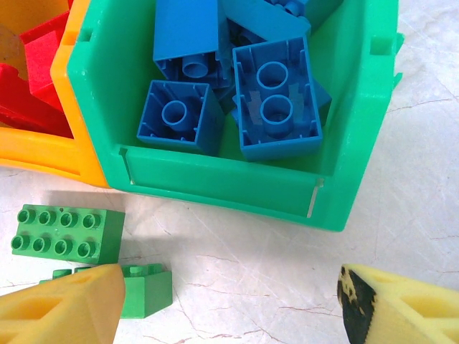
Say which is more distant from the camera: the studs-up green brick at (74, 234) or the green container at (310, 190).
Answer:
The studs-up green brick is deeper.
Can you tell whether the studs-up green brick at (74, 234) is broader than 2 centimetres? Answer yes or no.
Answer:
Yes.
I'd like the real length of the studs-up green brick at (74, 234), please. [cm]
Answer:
It's about 6.5 centimetres long.
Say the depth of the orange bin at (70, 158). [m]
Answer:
The orange bin at (70, 158) sits about 0.152 metres away.
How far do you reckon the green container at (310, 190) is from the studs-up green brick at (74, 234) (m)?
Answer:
About 0.137 metres apart.
